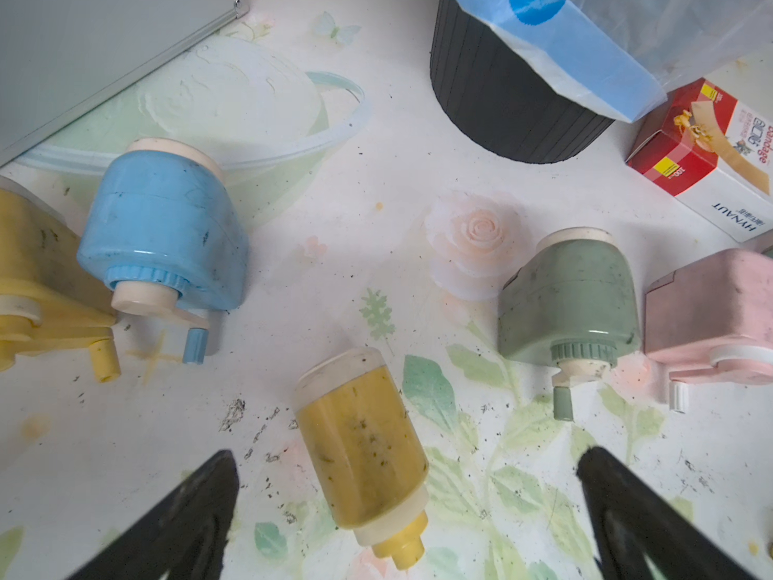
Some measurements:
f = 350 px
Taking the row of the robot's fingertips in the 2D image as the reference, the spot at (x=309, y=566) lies below it.
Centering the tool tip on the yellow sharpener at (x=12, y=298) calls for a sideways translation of 18 cm left.
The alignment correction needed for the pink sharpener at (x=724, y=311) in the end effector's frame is 20 cm right and 3 cm down.
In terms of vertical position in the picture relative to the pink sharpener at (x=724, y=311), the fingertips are further down.
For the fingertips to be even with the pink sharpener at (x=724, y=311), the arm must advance 13 cm.
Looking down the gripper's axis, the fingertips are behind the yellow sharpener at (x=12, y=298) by 7 cm.
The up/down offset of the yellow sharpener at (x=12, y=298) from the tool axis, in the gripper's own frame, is 1 cm up.
